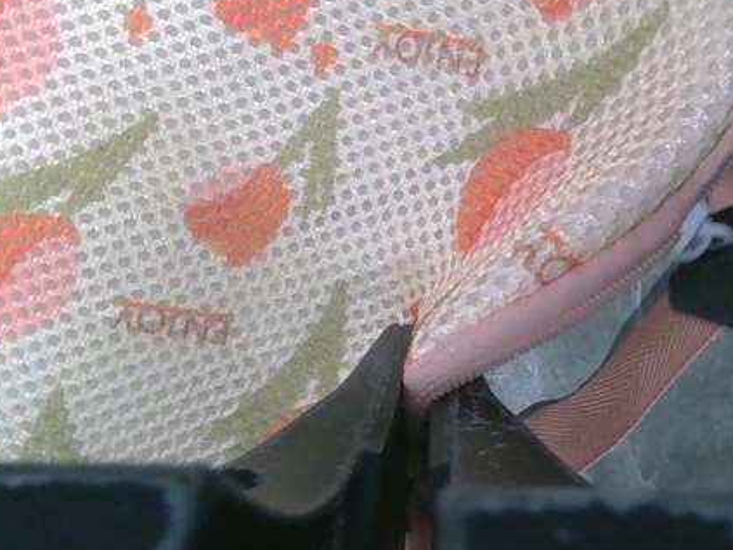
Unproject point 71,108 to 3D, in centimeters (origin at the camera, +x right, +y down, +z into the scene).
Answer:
(-5.6, -3.2, 15.0)

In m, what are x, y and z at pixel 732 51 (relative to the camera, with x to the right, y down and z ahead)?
(0.054, -0.033, 0.104)

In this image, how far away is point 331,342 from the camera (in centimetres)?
15.1

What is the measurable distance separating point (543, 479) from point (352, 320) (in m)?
0.079

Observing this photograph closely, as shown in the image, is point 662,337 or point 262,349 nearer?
point 262,349

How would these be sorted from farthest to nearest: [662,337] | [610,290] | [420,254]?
[662,337] > [420,254] > [610,290]

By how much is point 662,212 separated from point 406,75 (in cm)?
5.7

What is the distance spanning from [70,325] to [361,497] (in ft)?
0.324

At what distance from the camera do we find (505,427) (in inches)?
3.61

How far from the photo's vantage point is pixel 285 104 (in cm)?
14.7

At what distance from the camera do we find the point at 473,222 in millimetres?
139

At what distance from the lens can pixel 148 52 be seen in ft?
0.486

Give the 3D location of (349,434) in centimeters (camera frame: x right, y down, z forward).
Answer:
(-0.2, 1.9, 9.1)

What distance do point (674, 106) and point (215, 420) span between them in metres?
0.104

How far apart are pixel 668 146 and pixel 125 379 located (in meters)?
0.109

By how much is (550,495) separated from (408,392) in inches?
2.98

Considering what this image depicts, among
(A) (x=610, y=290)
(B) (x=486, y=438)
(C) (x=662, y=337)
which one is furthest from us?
(C) (x=662, y=337)

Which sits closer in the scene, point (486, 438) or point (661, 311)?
point (486, 438)

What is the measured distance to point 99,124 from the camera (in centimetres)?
14.9

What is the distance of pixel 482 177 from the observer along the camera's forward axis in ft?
0.451

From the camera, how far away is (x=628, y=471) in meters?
0.198

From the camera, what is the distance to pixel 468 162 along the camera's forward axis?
0.139 meters
